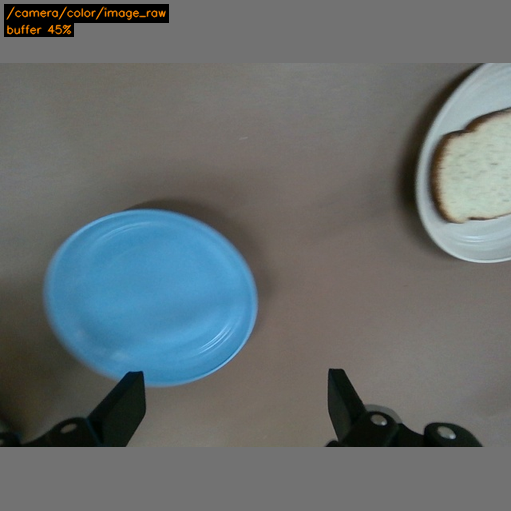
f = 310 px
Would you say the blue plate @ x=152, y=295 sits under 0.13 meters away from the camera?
nope
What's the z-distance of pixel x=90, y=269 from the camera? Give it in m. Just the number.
0.298
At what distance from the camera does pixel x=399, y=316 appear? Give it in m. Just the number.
0.368
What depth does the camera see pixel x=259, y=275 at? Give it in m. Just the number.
0.330
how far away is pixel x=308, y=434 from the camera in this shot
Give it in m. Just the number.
0.432
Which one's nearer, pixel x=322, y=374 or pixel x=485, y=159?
pixel x=485, y=159
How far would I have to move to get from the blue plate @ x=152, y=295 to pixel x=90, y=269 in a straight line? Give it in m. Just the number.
0.064
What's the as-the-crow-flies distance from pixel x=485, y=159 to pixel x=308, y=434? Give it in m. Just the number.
0.396
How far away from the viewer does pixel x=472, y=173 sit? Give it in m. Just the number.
0.293
